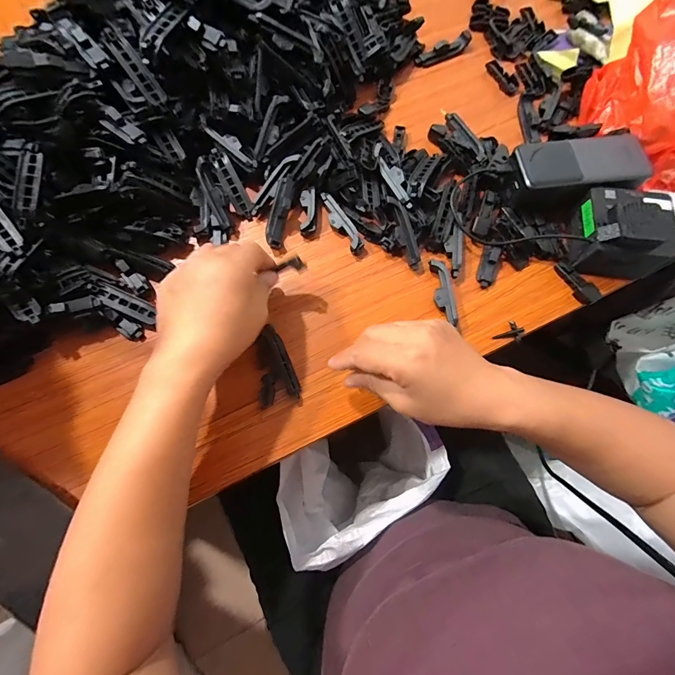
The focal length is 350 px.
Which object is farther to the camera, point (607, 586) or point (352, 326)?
point (352, 326)

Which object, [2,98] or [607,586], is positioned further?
[2,98]

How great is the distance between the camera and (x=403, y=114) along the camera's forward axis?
42.0 centimetres

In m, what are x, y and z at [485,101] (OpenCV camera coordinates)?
(0.181, -0.290, 0.432)

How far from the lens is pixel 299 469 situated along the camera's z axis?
41.0cm

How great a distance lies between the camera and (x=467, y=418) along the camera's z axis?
0.238 meters

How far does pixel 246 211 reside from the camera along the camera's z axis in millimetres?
367

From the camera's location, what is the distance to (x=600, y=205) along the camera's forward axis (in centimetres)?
33.5

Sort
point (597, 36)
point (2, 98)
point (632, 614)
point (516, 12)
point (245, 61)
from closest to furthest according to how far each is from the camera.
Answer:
point (632, 614), point (2, 98), point (245, 61), point (597, 36), point (516, 12)

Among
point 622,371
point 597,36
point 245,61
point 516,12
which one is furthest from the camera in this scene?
point 622,371

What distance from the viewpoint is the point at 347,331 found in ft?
1.123

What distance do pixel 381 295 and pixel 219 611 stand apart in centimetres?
82.8

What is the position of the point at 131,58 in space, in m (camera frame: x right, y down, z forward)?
(-0.186, -0.251, 0.318)

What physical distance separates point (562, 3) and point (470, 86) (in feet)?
0.668

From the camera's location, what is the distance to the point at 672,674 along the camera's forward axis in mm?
153

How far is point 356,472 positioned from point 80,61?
587 millimetres

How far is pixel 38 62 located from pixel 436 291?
0.397 metres

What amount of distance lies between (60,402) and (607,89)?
2.164 ft

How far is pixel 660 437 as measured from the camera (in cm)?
26.6

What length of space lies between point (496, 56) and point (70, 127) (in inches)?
19.49

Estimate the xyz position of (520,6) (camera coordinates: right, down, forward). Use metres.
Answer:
(0.246, -0.446, 0.476)

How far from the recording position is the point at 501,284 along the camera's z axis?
0.359m

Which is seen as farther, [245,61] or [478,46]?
[478,46]
